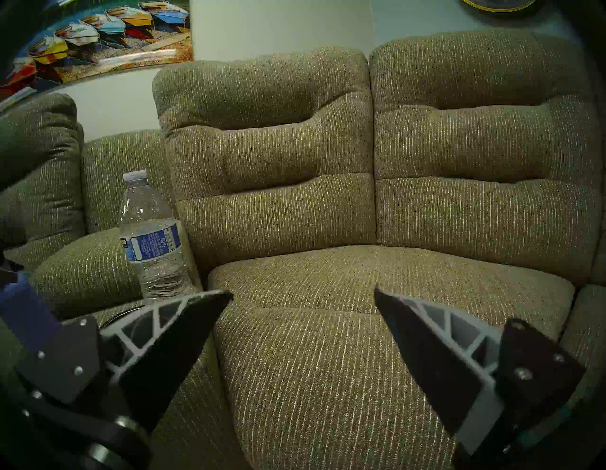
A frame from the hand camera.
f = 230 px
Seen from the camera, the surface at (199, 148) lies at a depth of 65.9 cm.
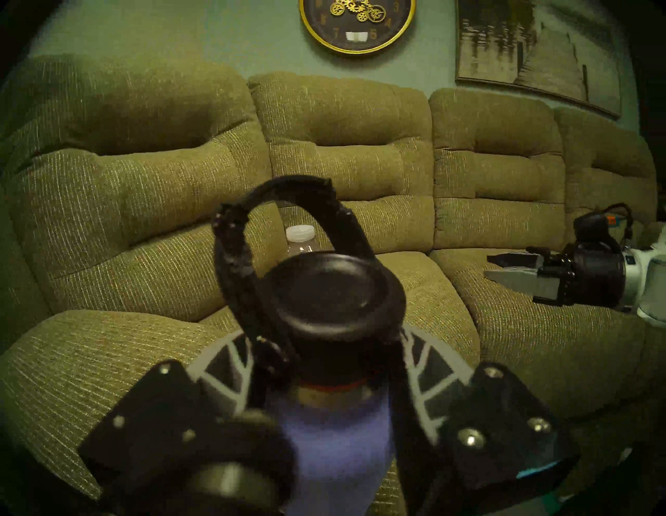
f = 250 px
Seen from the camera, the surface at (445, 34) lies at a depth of 111.8 cm.
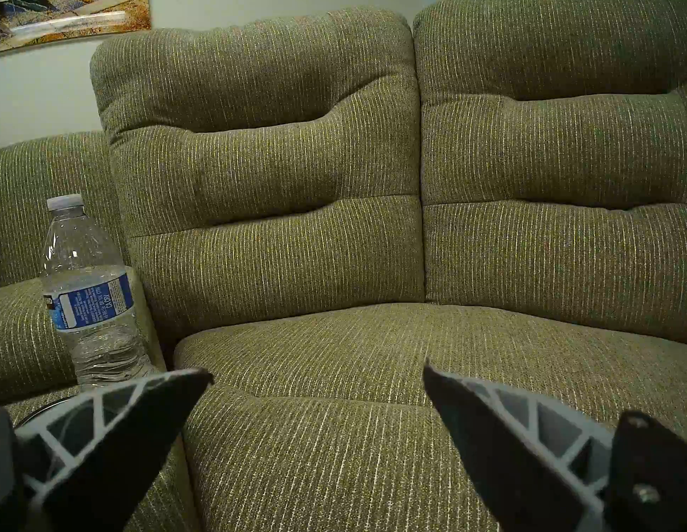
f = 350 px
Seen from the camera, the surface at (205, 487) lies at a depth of 28.2 cm.
